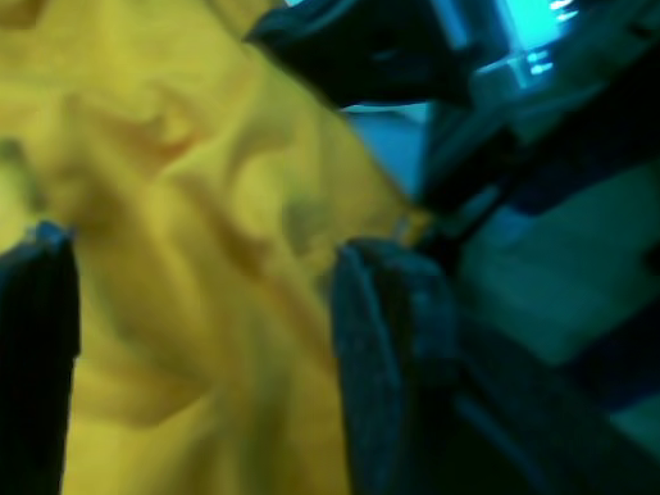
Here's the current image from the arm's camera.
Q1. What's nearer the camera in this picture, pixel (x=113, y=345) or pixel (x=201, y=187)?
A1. Pixel (x=113, y=345).

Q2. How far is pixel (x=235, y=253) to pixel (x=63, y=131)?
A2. 7.1 cm.

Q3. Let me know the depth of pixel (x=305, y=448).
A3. 21.9 cm.

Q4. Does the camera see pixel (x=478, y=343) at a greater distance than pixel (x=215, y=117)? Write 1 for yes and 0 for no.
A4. 0

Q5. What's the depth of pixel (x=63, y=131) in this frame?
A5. 22.9 cm.

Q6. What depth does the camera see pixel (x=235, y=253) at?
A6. 24.0 cm.

